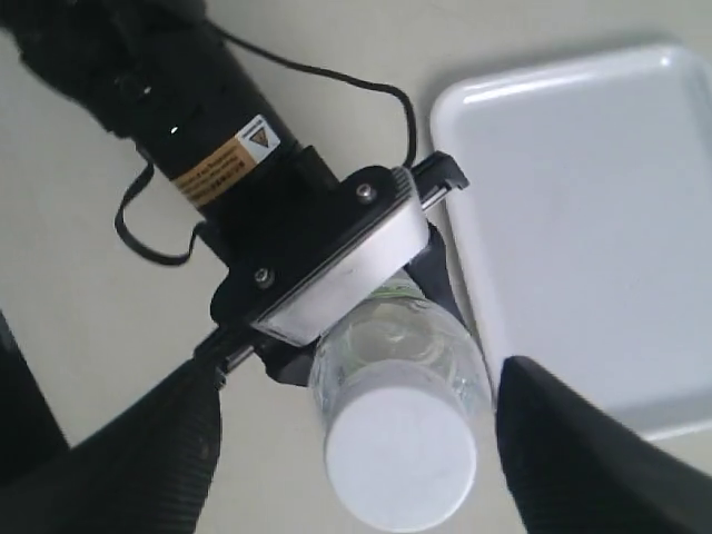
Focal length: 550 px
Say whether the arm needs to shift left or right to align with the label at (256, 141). Left, as far as I can tell.
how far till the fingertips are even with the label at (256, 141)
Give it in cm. Close to 12.9 centimeters.
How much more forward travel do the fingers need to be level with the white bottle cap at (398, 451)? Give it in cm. 1.2 centimeters.
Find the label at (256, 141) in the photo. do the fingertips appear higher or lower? In the photo, the fingertips appear lower than the label at (256, 141).
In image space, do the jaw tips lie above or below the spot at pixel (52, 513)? The jaw tips appear above the spot at pixel (52, 513) in the photo.
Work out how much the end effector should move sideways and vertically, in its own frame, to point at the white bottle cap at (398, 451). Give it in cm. Move the gripper 1.0 centimeters to the right and 2.4 centimeters down.
